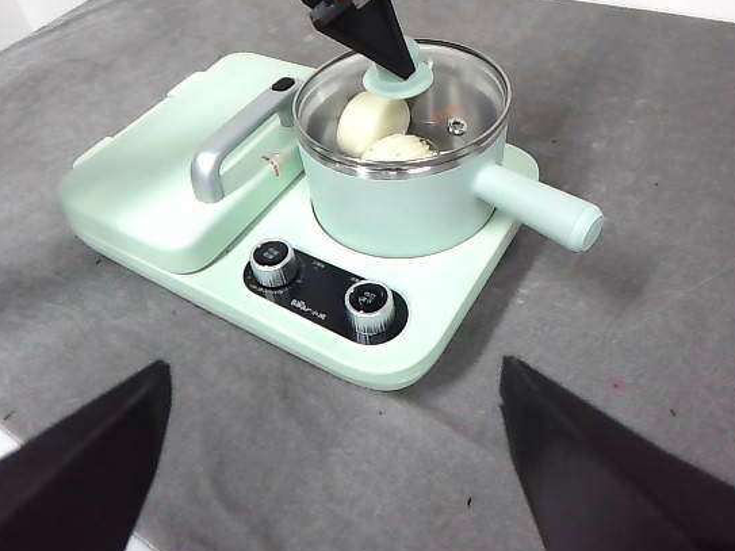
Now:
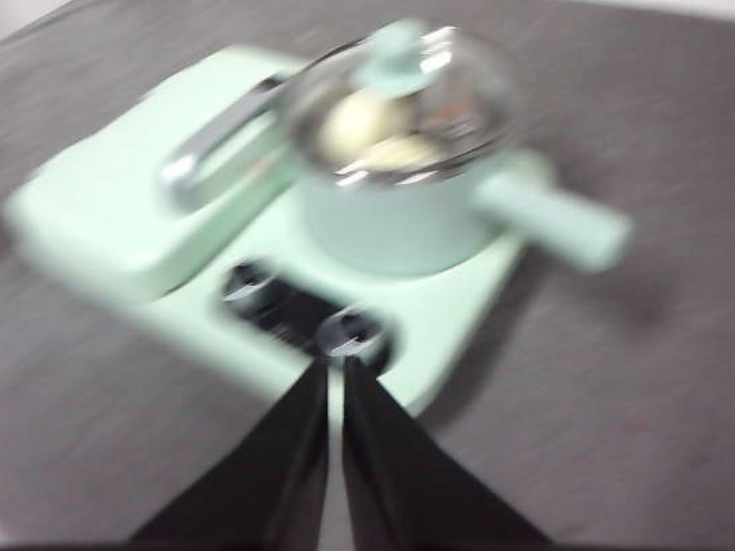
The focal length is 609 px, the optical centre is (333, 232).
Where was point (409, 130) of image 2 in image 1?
[412, 126]
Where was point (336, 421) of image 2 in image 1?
[349, 380]
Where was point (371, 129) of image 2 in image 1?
[374, 127]
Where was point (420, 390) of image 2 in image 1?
[421, 355]
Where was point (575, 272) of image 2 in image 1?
[561, 253]
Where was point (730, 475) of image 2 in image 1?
[694, 427]
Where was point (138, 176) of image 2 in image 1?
[167, 168]
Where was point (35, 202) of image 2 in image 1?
[78, 188]
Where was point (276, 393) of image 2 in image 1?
[296, 358]
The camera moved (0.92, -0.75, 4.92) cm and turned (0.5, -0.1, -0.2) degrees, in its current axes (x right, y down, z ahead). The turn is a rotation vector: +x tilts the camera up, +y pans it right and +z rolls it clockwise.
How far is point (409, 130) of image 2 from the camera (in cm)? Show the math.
Match in image 1: (412, 126)
Lens distortion: small
Without the rotation = (412, 126) rotated by (-0.5, 0.1, 0.2) degrees = (413, 132)
Shift in x = 413 - 409 = 4 px, too small to triangulate
Estimated depth: about 41.4 cm
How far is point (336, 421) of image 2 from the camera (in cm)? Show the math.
Match in image 1: (349, 380)
Lens distortion: small
Without the rotation = (349, 380) rotated by (-0.5, 0.1, 0.2) degrees = (350, 386)
Shift in y = 386 - 421 = -35 px
Pixels from centre = 386 - 232 = 154 px
Depth = (focal length * move down - pixels from centre * move ahead) / shift = (609 * (-0.75) - 154 * 4.92) / (-35) = (-456.75 - 757.68) / (-35) = -1214.43 / (-35) = 34.7 cm
